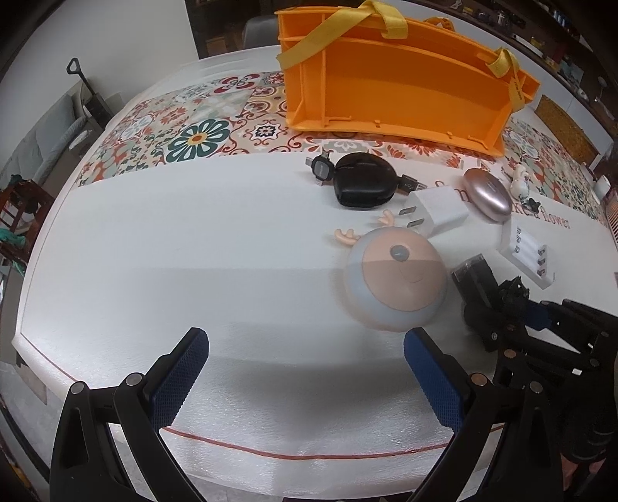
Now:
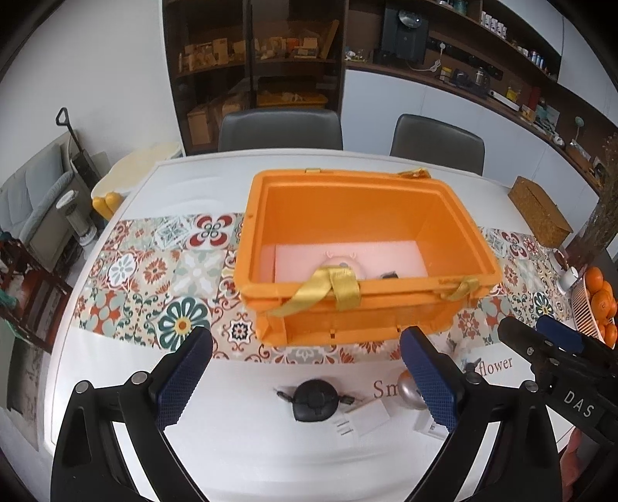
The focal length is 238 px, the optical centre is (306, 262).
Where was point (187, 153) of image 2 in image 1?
hidden
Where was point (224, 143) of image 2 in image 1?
[248, 41]
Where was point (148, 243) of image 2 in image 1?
[169, 103]
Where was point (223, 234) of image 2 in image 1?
[250, 82]
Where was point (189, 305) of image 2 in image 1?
[207, 124]
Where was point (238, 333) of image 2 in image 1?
[264, 132]
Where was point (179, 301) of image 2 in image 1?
[196, 125]
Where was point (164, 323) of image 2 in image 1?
[176, 143]
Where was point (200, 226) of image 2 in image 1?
[225, 83]
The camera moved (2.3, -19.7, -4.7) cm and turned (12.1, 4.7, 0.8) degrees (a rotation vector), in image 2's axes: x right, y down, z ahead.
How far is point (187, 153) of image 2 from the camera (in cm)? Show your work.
Same point in image 1: hidden, so can't triangulate
Depth ≈ 114.9 cm
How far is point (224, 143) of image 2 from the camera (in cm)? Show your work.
Same point in image 1: (248, 41)
Lens distortion: too large to triangulate
Depth ≈ 64.0 cm
